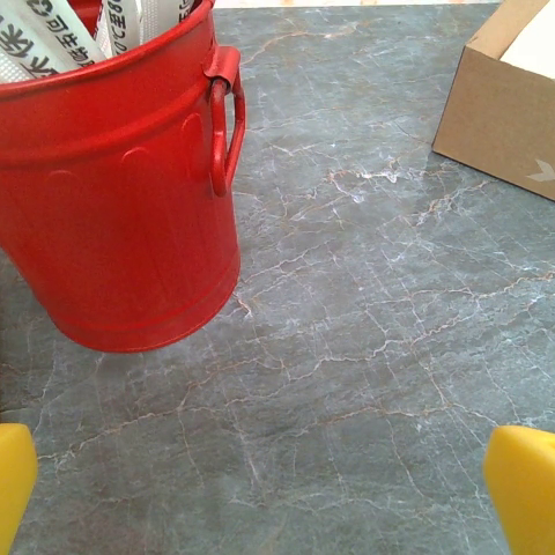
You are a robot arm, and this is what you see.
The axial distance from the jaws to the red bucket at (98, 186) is 48 millimetres.
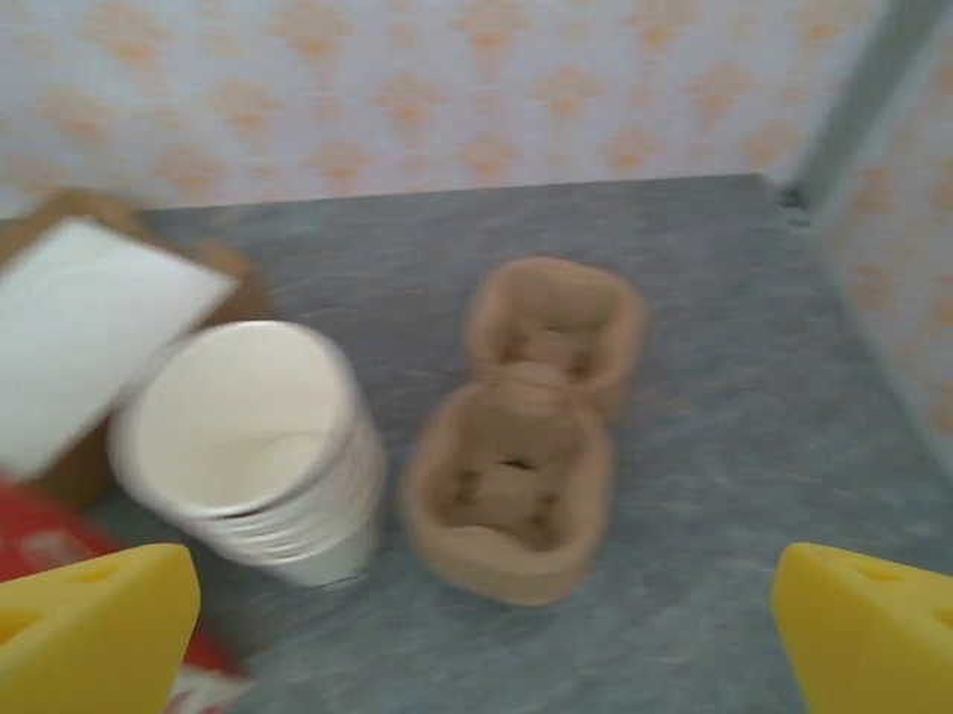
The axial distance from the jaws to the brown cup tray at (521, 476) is 213 millimetres.
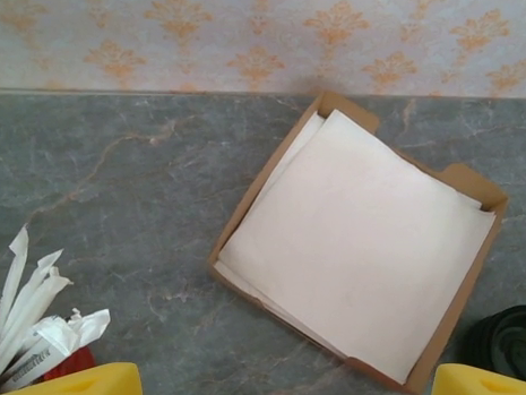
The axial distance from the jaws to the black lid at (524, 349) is 234 millimetres.
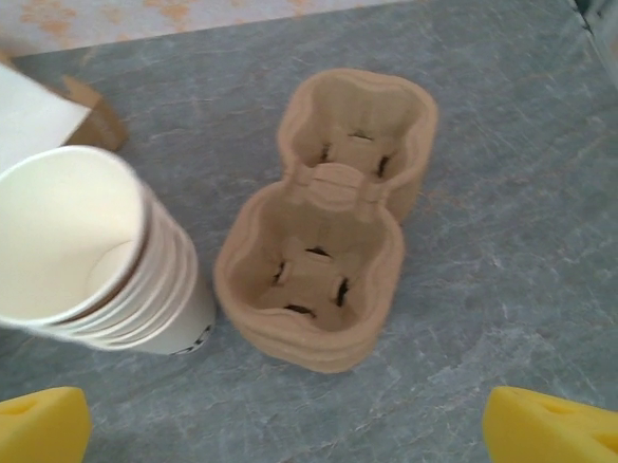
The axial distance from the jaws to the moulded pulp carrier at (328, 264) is 191 millimetres.
